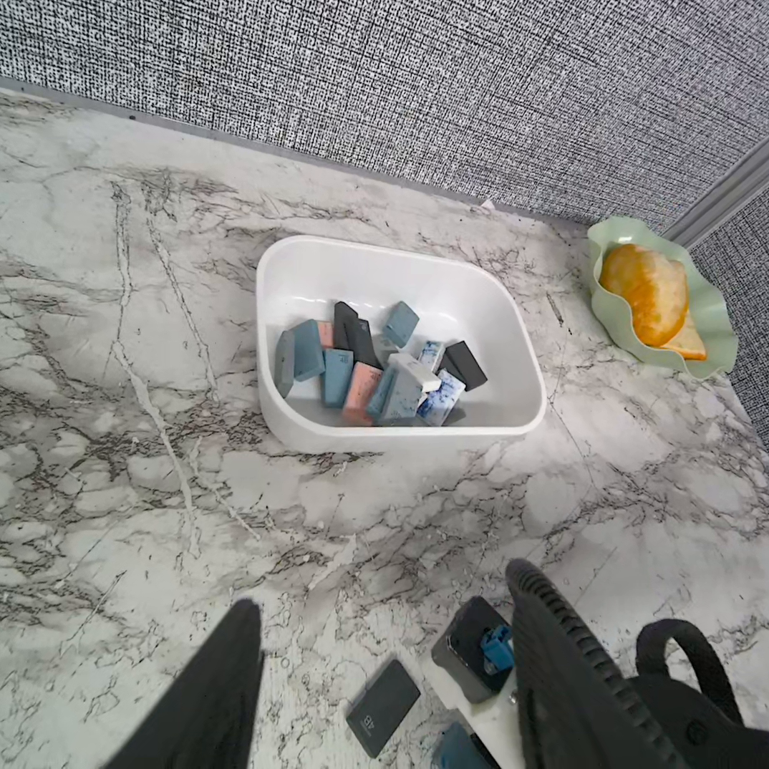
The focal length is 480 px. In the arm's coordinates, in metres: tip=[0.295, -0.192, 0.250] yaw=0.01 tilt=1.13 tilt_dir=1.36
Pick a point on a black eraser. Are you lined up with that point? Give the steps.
Black eraser: pixel (380, 710)
Spot straight below the gripper: (205, 677)
Gap right in the image ≈ 0.106 m
Gap up in the image ≈ -0.014 m
Image right, in the arm's axes = (cos(yaw), sin(yaw)) = (cos(0.01), sin(0.01)) = (1.000, 0.010)
Image up, in the arm's axes = (-sin(yaw), cos(yaw)) = (-0.010, 1.000)
Move = gap right * image right + gap up * image up = 0.106 * (1.000, 0.010) + (-0.014) * (-0.010, 1.000) = (0.106, -0.013) m
New position = tip + move = (0.295, -0.192) + (0.106, -0.013) = (0.401, -0.205) m
Length of the move = sqrt(0.106^2 + (-0.013)^2) = 0.107 m
Lined up (within 0.02 m)? 0.107 >= 0.02, so no
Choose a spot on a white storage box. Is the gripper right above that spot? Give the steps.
White storage box: pixel (313, 272)
Spot straight below the gripper: (205, 677)
Gap right in the image ≈ 0.031 m
Gap up in the image ≈ 0.270 m
Image right, in the arm's axes = (cos(yaw), sin(yaw)) = (cos(0.01), sin(0.01)) = (1.000, 0.010)
Image up, in the arm's axes = (-sin(yaw), cos(yaw)) = (-0.010, 1.000)
Move = gap right * image right + gap up * image up = 0.031 * (1.000, 0.010) + 0.270 * (-0.010, 1.000) = (0.028, 0.270) m
New position = tip + move = (0.295, -0.192) + (0.028, 0.270) = (0.323, 0.078) m
Length of the move = sqrt(0.028^2 + 0.270^2) = 0.271 m
Lined up (within 0.02 m)? 0.271 >= 0.02, so no
